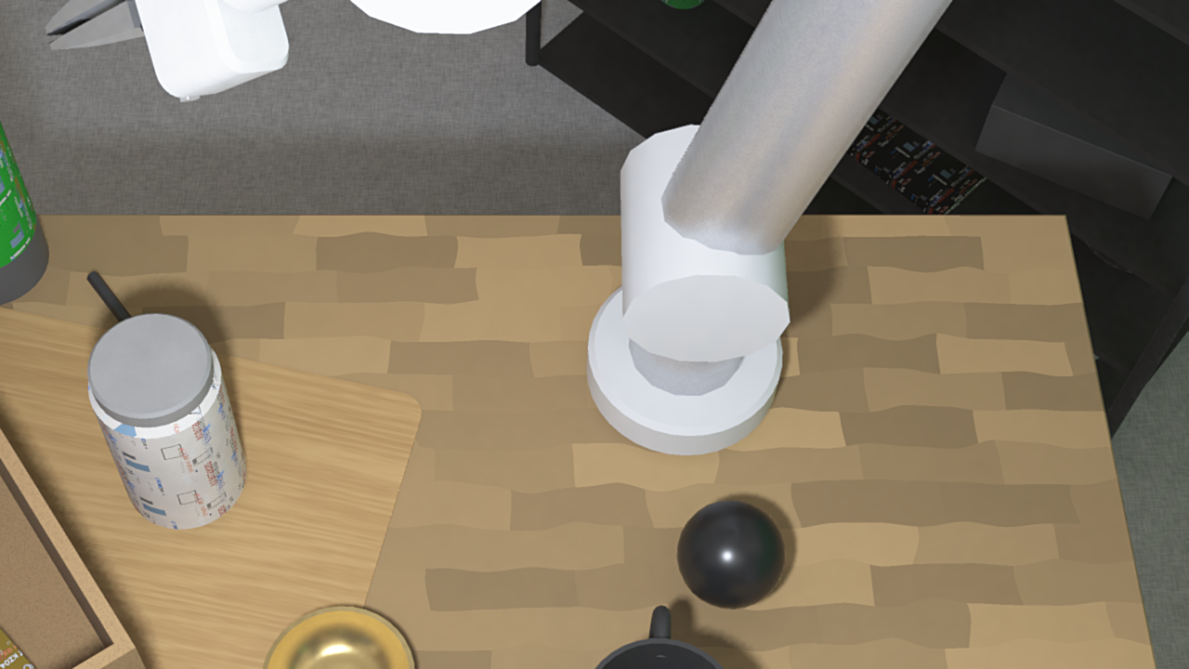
Question: What depth does the camera see the ball located at (731, 554) at (inches)? Round it.
Answer: 42

Question: depth of the jar located at (167, 420)
Use inches. Round it.
Answer: 40

Question: From where the camera stands, is the point at (117, 627) or the point at (20, 212) closer?
Answer: point at (117, 627)

Question: For this image, is the point at (298, 563) less than 20in away from the camera? Answer yes or no.
Answer: no

Question: Quick sanity check: the point at (244, 207) more than 180in out from the camera? Answer yes or no.
Answer: no

Question: depth from camera for the point at (79, 405)
Use inches. Round it.
Answer: 46

Question: What is the depth value of the point at (694, 531) (inches)? Round it.
Answer: 43

Question: Could you tell me how far apart the point at (20, 212) and the ball located at (731, 554) really are (inches)? Round it.
Answer: 20

